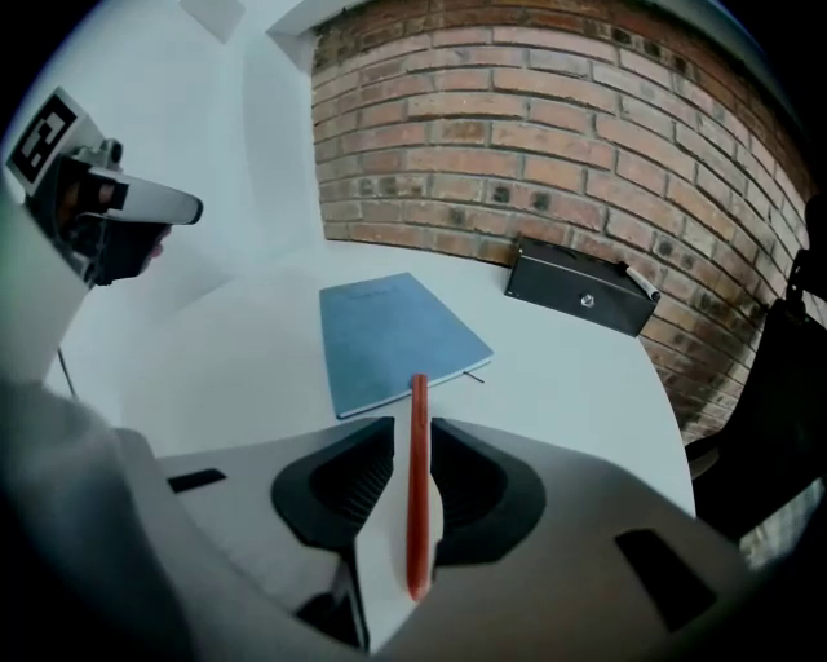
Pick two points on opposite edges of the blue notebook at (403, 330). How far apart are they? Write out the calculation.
Real size: about 15.4 cm
Endpoints: (326, 356), (452, 314)
Size in pixels = sqrt((452 - 326)^2 + (356 - 314)^2) = 133 px
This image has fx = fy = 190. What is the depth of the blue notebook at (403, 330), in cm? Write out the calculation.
Distance from the camera = focal length * real size / size in pixels = 190 * 15.4 / 133 = 22.0 cm
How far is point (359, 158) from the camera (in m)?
0.387
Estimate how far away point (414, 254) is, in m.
0.438
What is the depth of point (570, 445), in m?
0.115
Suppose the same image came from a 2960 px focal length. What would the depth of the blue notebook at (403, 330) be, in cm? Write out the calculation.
Distance from the camera = focal length * real size / size in pixels = 2960 * 15.4 / 133 = 342.7 cm
